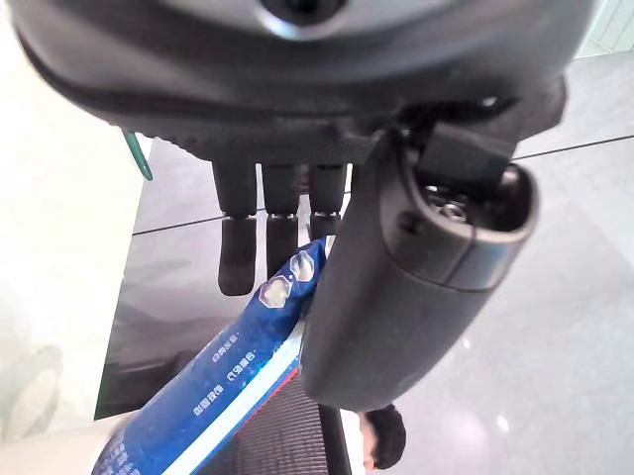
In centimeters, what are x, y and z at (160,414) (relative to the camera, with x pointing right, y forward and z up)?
(-4.7, 9.1, -5.1)

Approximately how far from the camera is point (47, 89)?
28.5cm

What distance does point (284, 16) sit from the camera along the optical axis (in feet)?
0.129

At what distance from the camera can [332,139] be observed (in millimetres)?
60

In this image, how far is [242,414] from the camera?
95 mm

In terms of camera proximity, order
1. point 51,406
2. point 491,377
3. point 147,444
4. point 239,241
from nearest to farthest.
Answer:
point 147,444 < point 239,241 < point 51,406 < point 491,377

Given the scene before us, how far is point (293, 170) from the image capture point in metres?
0.135

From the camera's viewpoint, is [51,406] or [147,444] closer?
[147,444]

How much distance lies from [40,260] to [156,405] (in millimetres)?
223

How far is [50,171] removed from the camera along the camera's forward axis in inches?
10.57

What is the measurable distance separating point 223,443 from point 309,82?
0.105 metres

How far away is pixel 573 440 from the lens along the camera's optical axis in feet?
2.877

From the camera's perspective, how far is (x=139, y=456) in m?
0.089

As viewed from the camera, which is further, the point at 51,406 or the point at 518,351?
the point at 518,351

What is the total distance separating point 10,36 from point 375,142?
0.377 metres

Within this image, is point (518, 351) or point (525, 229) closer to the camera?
point (525, 229)

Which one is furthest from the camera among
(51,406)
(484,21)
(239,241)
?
(51,406)

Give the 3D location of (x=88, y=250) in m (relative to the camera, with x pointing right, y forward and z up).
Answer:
(-0.220, 0.291, -0.003)

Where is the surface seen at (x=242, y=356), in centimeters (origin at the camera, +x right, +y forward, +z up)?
(-2.3, 9.3, -3.4)

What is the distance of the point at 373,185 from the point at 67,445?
5.16 inches

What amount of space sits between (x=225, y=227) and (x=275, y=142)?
9.7 centimetres

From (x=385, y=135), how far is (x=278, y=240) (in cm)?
9.7

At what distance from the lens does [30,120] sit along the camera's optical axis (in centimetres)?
25.8
